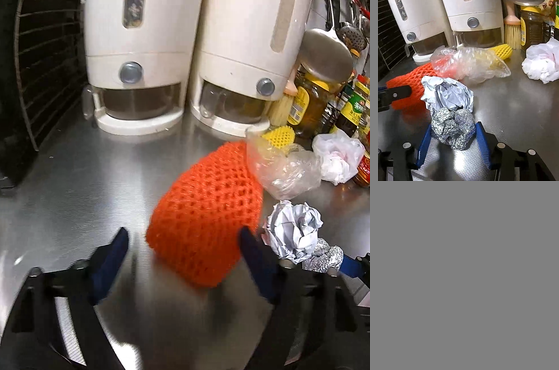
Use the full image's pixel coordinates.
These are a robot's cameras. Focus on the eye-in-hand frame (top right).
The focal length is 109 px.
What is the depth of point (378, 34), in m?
0.263
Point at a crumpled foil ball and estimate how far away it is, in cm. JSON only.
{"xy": [453, 128], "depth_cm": 10.5}
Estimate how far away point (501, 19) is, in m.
0.204
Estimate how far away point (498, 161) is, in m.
0.062
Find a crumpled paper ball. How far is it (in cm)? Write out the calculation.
Location: (448, 93)
Endpoints: (422, 95), (473, 96)
Size in the image = √((473 − 422)² + (96 − 95)²) = 51 px
Real size ≈ 6.5 cm
Depth = focal length × real size / size in the image = 109 × 6.5 / 51 = 13.9 cm
